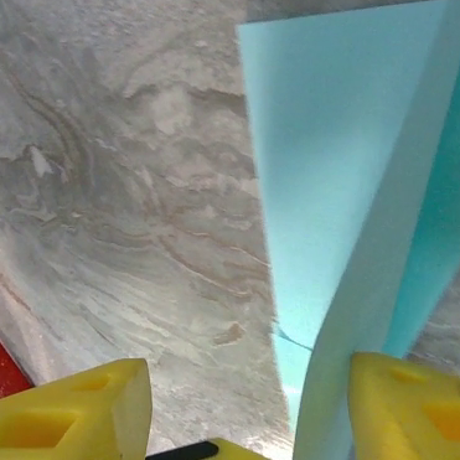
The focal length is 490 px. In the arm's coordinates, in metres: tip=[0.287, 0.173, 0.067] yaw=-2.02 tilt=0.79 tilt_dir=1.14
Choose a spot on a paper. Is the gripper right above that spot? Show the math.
Paper: pixel (342, 144)
Spot straight below the gripper: (391, 266)
Gap right in the image ≈ -0.017 m
Gap up in the image ≈ 0.030 m
Image right, in the arm's axes = (cos(yaw), sin(yaw)) = (cos(-2.02), sin(-2.02)) = (-0.434, -0.901)
Image up, in the arm's axes = (-sin(yaw), cos(yaw)) = (0.901, -0.434)
Move = gap right × image right + gap up × image up = -0.017 × (-0.434, -0.901) + 0.030 × (0.901, -0.434) = (0.034, 0.002) m
Goal = tip + move = (0.287, 0.173) + (0.034, 0.002) = (0.321, 0.175) m
Distance to move = √(0.034² + 0.002²) = 0.034 m
Lined up (within 0.02 m)? 0.034 ≥ 0.02, so no
